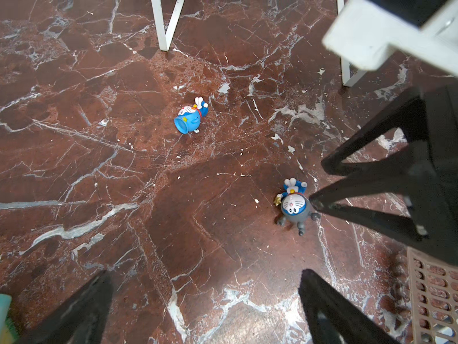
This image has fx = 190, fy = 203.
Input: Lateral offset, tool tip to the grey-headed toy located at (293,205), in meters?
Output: right by 0.096
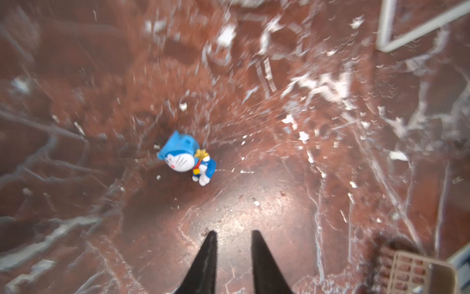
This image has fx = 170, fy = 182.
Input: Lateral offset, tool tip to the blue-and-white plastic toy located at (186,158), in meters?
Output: left by 0.035
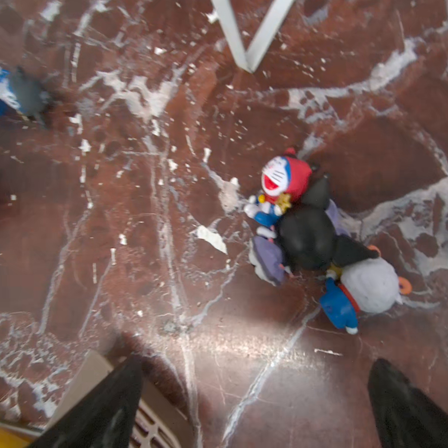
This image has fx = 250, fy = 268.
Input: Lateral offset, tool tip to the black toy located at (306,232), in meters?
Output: right by 0.032
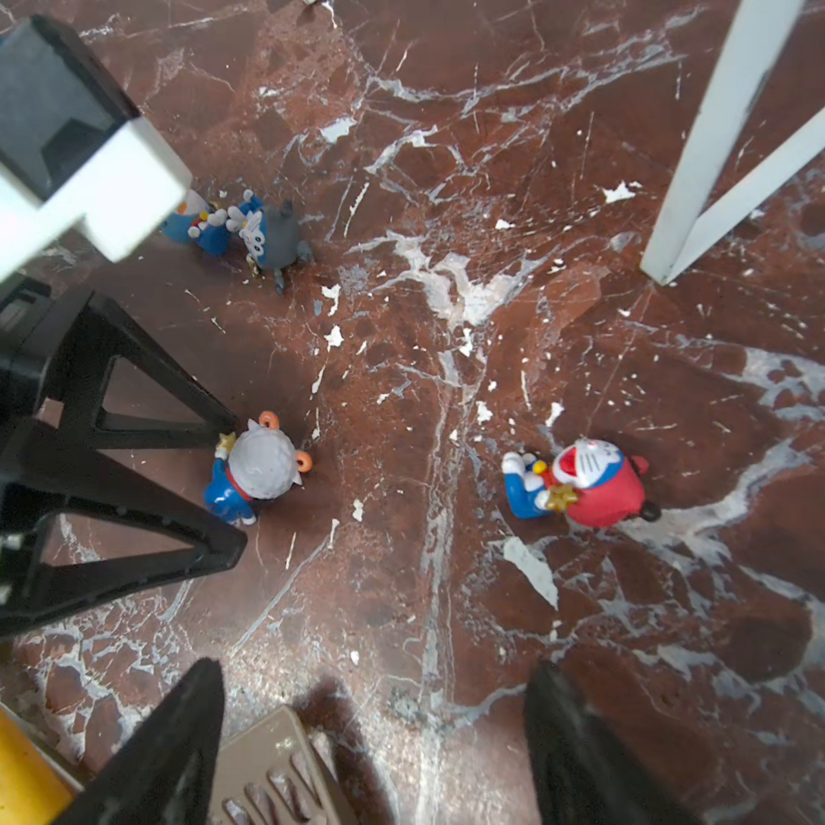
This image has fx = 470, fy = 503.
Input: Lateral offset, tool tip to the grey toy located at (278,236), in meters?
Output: left by 0.041
